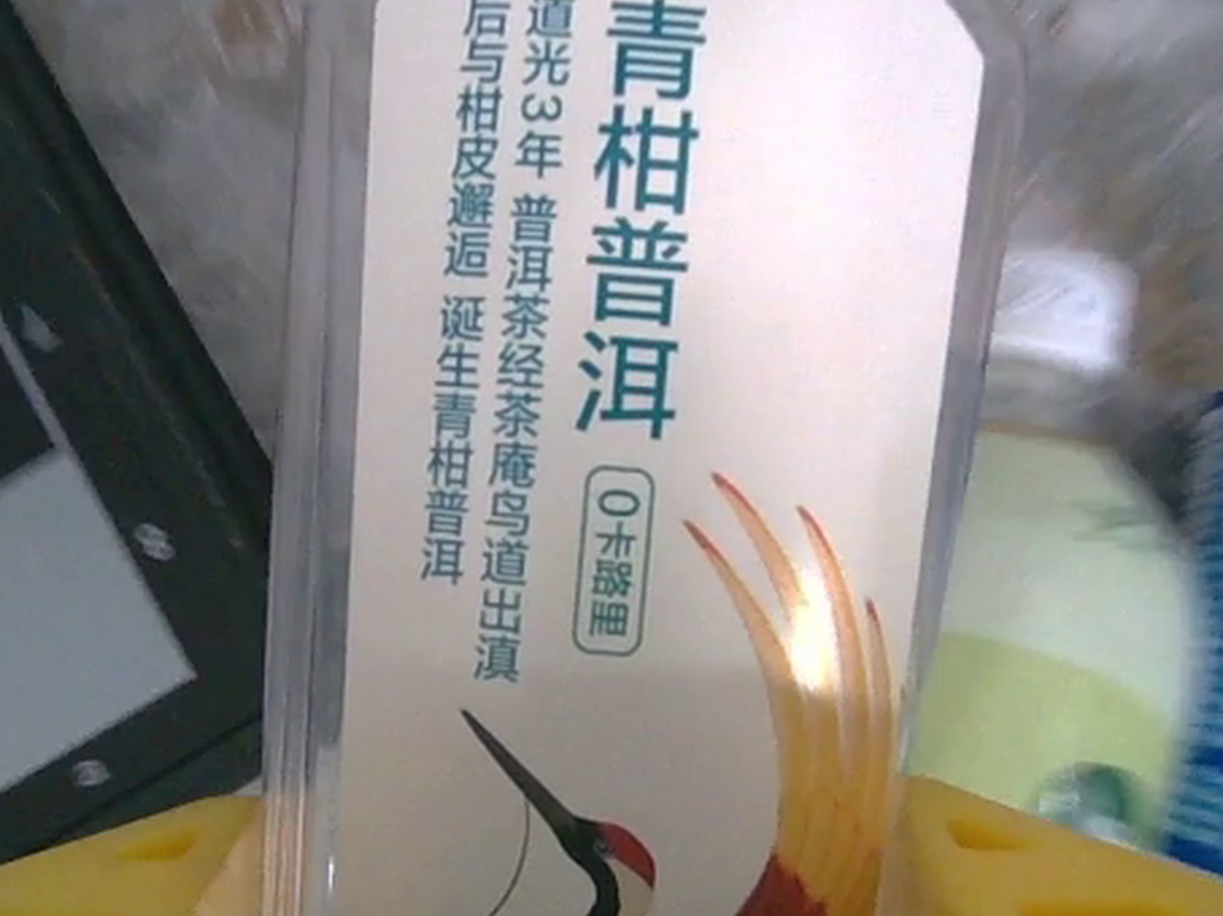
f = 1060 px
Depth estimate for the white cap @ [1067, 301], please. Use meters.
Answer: 0.206 meters.
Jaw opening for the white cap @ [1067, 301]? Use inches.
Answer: 1.0 inches.
